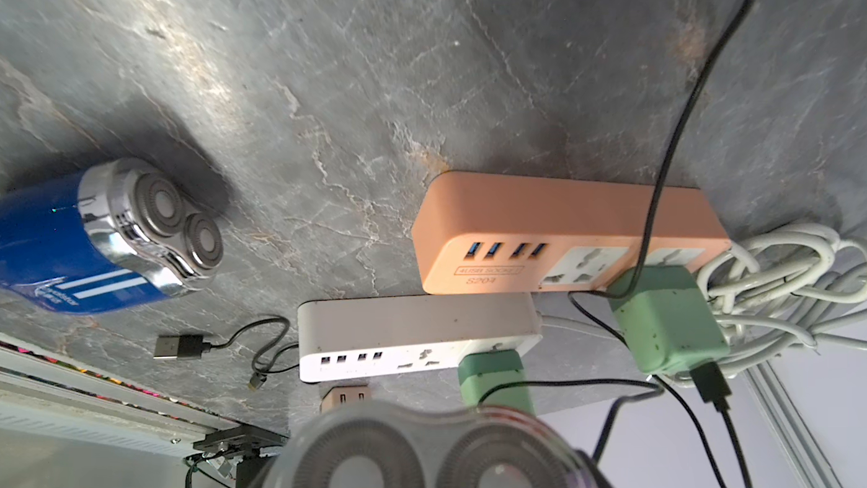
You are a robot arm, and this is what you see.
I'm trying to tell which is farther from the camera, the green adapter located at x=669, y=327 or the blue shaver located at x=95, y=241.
The green adapter

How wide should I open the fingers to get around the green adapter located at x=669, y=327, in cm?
4.4 centimeters

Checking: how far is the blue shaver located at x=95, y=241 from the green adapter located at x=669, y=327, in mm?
234 millimeters

